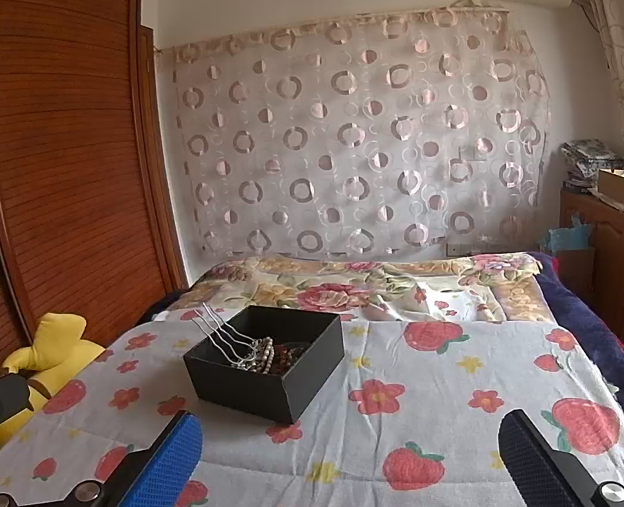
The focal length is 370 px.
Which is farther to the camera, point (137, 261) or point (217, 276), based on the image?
point (217, 276)

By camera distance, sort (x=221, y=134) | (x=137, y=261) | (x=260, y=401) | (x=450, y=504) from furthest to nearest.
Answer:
(x=221, y=134)
(x=137, y=261)
(x=260, y=401)
(x=450, y=504)

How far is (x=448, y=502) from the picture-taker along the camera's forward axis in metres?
0.203

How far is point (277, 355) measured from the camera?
397 millimetres

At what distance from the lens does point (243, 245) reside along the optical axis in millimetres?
2381

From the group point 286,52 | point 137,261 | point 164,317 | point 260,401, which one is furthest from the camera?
point 286,52

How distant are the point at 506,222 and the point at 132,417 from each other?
2162mm

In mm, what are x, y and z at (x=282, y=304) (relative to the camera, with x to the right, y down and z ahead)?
(-99, 169, 1212)

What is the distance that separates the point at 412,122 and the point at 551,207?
3.269 ft

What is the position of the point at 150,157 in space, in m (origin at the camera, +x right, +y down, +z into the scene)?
(-0.654, -0.406, 1.347)

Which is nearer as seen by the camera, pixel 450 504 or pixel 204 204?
pixel 450 504

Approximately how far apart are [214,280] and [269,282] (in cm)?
24.7

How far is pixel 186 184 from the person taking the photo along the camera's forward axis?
7.645ft

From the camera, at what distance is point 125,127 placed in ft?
3.934

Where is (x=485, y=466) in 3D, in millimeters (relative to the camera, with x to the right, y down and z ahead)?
(134, 163, 226)

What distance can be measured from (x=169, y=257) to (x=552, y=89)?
227.5cm

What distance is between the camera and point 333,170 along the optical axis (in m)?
2.142

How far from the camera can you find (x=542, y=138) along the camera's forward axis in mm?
1790

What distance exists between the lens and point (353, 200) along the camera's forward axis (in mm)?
2169

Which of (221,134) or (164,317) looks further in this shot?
(221,134)

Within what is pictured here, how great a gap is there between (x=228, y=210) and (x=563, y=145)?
214.4 centimetres

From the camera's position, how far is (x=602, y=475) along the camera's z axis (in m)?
0.177

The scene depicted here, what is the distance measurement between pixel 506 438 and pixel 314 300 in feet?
3.812
